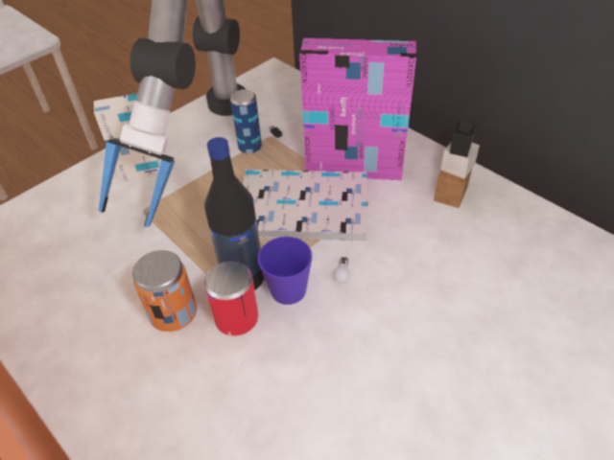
Estimate depth: the block @ 451,189. Measure in millimeters. Just the number.
1083
farther from camera: the can @ 231,298 than the box @ 356,104?
No.
Give me the depth of the spot at pixel 310,130. Measure in millimeters. Just the number.
1101
How far is it from the block @ 451,189 over to the box @ 356,104 (millimeters)? Just the number.
241
Find which of the spot at pixel 196,150 and the spot at pixel 168,3 lies farther from the camera.
spot at pixel 196,150
depth check: the spot at pixel 312,202 beyond the spot at pixel 247,322?
Yes.
